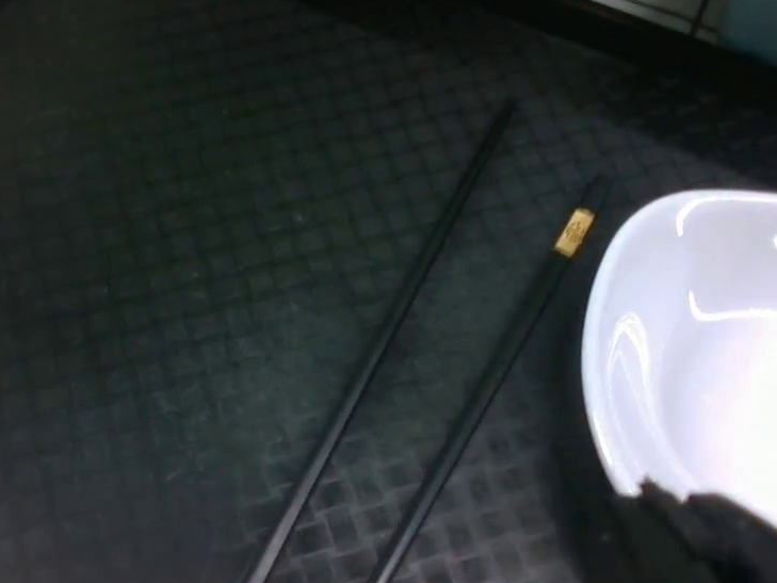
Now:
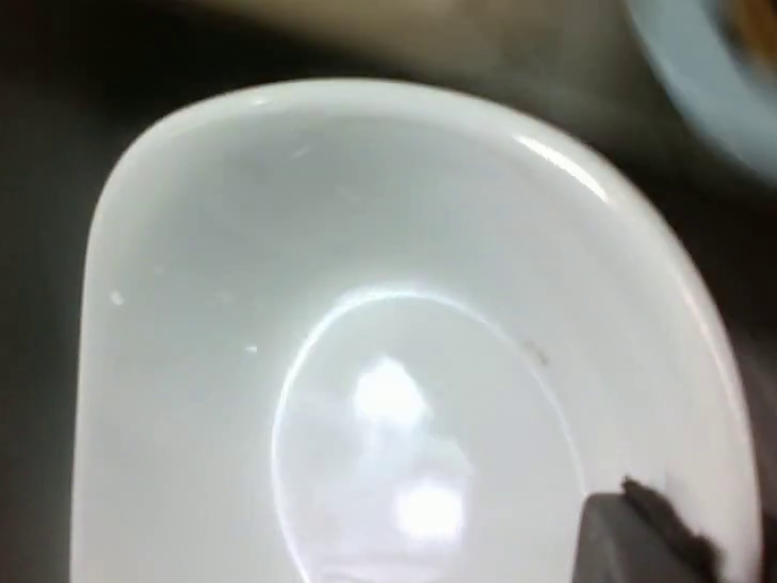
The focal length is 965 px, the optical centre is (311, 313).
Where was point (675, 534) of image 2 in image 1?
on the gripper
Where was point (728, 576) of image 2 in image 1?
on the gripper
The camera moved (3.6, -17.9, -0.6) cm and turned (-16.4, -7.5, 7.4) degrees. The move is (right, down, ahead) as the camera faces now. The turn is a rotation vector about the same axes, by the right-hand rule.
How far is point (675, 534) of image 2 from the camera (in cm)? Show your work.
In image 1: it moves with the camera, so can't triangulate
Depth: about 10.2 cm
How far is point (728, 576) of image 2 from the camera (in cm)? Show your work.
In image 1: it moves with the camera, so can't triangulate
Depth: about 9.5 cm
